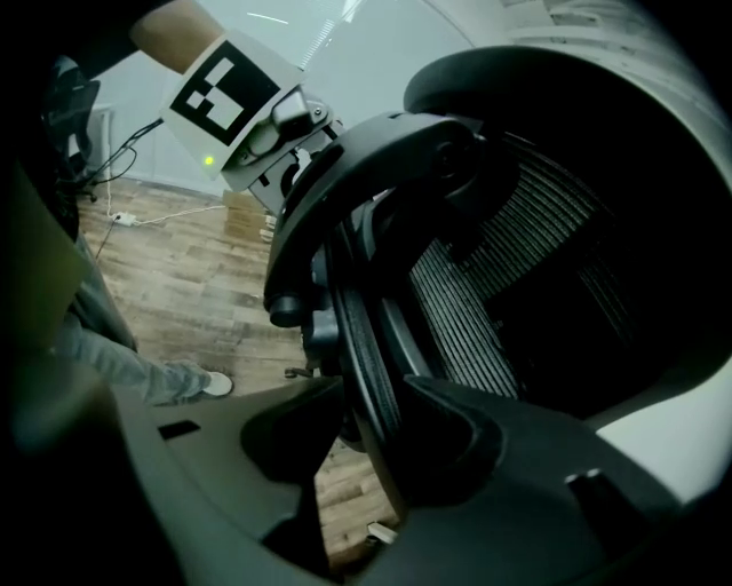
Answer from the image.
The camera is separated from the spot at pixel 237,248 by 108.2 cm.
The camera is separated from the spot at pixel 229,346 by 73.9 cm.
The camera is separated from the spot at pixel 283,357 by 87.7 cm.
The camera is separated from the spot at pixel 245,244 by 114.5 cm.
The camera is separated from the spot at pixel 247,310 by 90.5 cm.
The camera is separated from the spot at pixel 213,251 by 95.5 cm.
